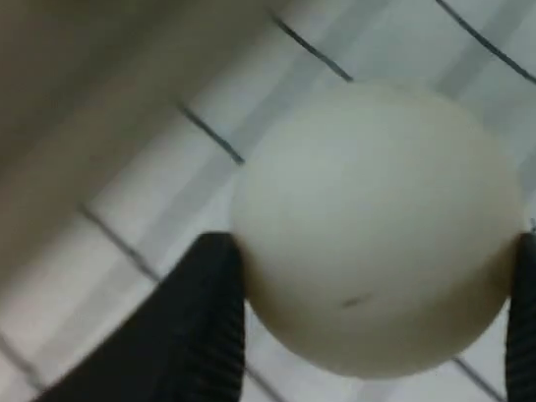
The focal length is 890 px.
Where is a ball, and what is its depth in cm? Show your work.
Pixel: (377, 209)
Edge pixels: (342, 374), (405, 88)
Size in pixels = sqrt((405 - 342)^2 + (374 - 88)^2) = 293 px
Actual size ≈ 4.0 cm
Depth = focal length * actual size / size in pixels = 890 * 4.0 / 293 = 12.2 cm
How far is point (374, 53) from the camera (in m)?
0.32
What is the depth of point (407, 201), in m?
0.12
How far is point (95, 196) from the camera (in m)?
0.30
